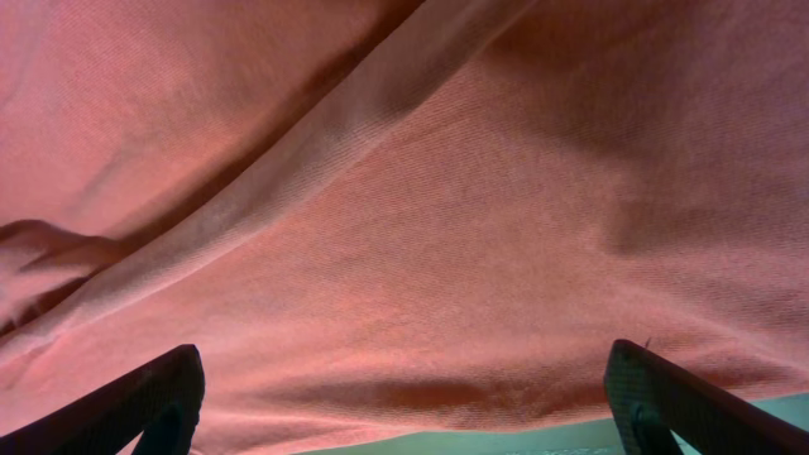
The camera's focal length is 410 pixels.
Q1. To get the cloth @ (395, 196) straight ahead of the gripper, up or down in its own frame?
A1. up

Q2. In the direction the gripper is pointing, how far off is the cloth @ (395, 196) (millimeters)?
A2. 54

